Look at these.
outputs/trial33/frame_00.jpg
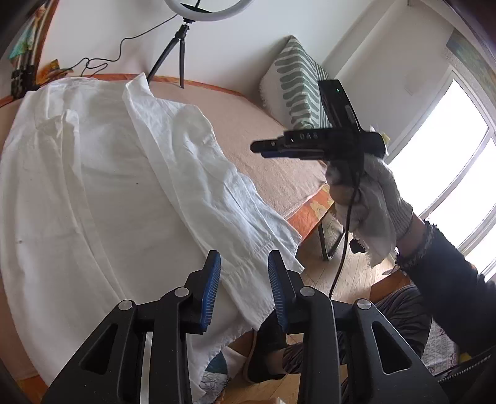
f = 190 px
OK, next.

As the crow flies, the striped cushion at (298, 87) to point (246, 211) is 76.8 centimeters.
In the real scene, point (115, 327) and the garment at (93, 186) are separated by 16.7 centimeters, point to point.
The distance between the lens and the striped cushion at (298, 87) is 72.5 centimeters.
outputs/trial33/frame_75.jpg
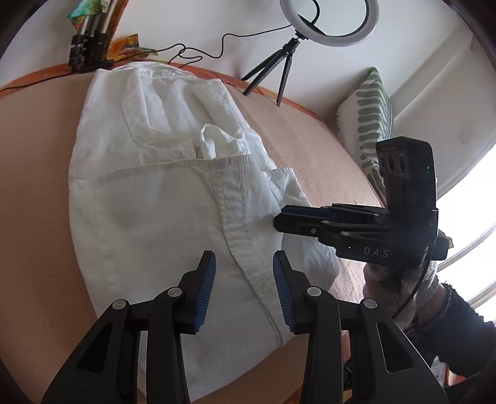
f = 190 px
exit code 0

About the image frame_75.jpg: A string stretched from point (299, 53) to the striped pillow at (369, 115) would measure 45.8 centimeters.
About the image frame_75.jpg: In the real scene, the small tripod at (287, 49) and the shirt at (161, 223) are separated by 47.9 centimeters, point to point.
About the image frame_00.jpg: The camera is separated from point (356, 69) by 103.6 centimeters.
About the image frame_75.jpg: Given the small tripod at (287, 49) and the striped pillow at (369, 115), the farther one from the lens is the striped pillow.
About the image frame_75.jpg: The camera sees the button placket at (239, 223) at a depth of 15.7 centimeters.
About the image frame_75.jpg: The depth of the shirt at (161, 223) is 12.6 centimeters.
